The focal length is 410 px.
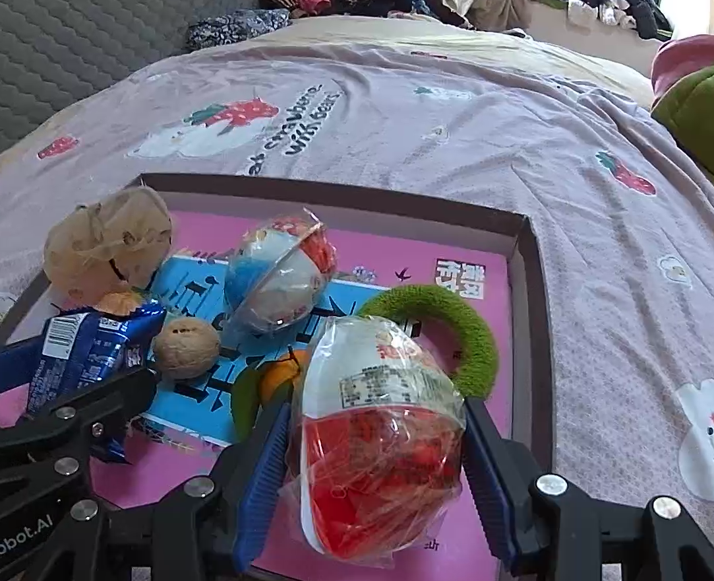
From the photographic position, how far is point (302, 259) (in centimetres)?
18.8

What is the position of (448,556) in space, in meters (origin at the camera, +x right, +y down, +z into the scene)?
(0.034, 0.101, 0.127)

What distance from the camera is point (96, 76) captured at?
70.6cm

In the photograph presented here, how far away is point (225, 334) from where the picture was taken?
0.191 meters

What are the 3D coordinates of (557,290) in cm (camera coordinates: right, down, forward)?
(12.6, 0.0, 23.3)

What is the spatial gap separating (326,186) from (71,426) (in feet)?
0.712

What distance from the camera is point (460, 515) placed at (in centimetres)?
13.9

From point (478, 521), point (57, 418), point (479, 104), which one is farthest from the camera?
point (479, 104)

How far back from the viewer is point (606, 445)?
156 mm

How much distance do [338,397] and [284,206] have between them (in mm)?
207

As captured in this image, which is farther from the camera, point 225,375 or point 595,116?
point 595,116

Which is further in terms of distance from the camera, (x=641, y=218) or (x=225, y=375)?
(x=641, y=218)

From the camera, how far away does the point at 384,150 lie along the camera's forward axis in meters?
0.362

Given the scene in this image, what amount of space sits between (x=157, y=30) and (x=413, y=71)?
79.8cm

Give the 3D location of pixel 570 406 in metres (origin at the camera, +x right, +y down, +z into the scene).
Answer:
(0.106, 0.057, 0.175)

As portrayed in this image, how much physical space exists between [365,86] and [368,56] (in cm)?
17.8

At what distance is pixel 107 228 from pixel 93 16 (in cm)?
90.4

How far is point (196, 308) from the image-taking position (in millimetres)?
224

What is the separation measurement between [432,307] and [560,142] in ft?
1.030

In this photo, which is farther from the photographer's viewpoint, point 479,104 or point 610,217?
point 479,104

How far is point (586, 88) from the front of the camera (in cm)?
57.6

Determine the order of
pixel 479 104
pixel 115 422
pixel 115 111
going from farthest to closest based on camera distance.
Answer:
pixel 115 111, pixel 479 104, pixel 115 422

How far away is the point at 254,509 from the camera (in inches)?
2.83
